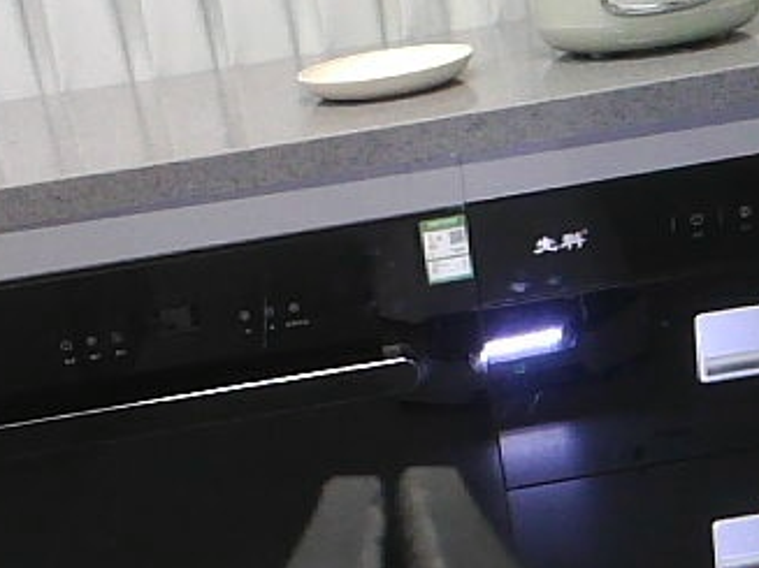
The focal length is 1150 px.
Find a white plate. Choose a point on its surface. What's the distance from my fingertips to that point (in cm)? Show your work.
Where the fingertips would meet: pixel (387, 554), depth ~ 12.0 cm
White plate: pixel (337, 73), depth ~ 131.8 cm
Forward = object depth - fingertip depth = 131.8 - 12.0 = 119.8 cm
Right of the fingertips ~ -5.4 cm
Down from the fingertips ~ -25.2 cm
Total distance = sqrt(forward**2 + right**2 + down**2) = sqrt(119.8**2 + (-5.4)**2 + (-25.2)**2) = 122.5 cm
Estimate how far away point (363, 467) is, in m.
1.183
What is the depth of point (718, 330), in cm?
117.1
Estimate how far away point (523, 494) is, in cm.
121.5
